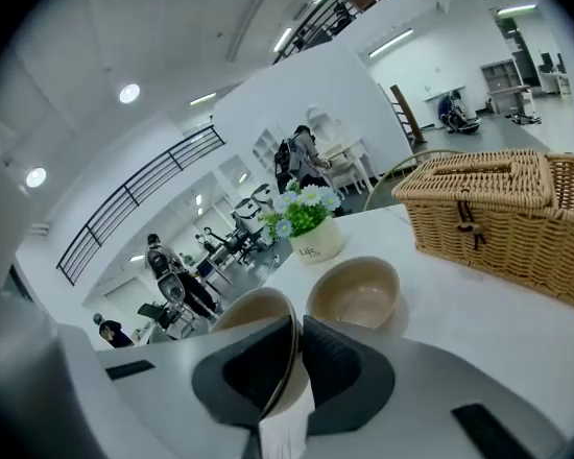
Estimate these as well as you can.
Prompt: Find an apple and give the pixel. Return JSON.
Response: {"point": null}

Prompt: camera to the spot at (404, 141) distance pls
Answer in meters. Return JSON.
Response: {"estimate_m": 1.6}

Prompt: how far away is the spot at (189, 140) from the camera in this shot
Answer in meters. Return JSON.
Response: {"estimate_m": 4.0}

